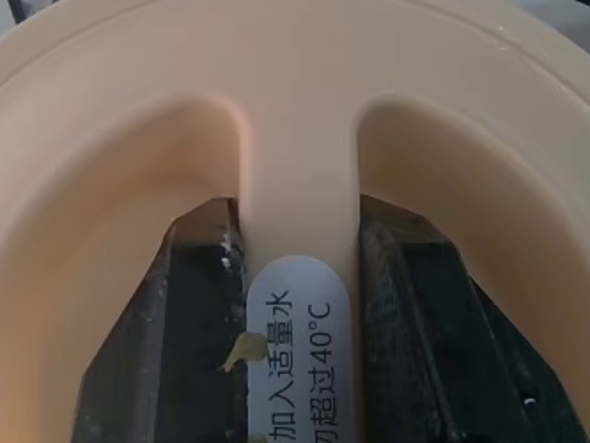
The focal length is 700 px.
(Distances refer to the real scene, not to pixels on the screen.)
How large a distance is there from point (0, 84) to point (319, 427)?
0.212 ft

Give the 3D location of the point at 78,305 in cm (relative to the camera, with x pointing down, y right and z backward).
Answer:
(1.3, -3.2, -10.2)

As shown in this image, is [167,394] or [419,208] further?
[419,208]

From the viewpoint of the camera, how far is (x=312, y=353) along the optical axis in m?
0.08

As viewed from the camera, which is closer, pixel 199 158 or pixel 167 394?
pixel 167 394

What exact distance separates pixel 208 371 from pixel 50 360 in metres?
0.04

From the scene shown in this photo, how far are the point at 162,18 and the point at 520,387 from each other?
6.9cm

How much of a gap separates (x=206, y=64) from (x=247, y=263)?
0.03 metres

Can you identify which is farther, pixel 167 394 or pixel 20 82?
pixel 20 82

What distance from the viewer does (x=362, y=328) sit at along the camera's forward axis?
8.5cm

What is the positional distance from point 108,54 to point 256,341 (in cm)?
5.1

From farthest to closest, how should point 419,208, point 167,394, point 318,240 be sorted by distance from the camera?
point 419,208, point 318,240, point 167,394

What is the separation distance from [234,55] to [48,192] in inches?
1.28

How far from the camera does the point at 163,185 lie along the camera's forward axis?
0.10 m

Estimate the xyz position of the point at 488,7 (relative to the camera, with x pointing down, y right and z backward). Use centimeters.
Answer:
(-3.3, 3.0, -10.9)

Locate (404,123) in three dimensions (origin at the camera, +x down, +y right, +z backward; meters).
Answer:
(-0.014, 0.016, -0.103)

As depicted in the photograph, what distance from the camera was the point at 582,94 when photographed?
106 mm

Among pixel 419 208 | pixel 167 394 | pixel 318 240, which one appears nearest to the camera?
pixel 167 394

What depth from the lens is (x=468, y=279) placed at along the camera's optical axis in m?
0.08

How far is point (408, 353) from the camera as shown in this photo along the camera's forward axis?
0.230 ft

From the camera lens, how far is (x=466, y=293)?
0.246ft

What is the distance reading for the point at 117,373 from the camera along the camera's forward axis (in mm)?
67

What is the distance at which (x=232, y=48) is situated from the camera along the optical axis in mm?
100
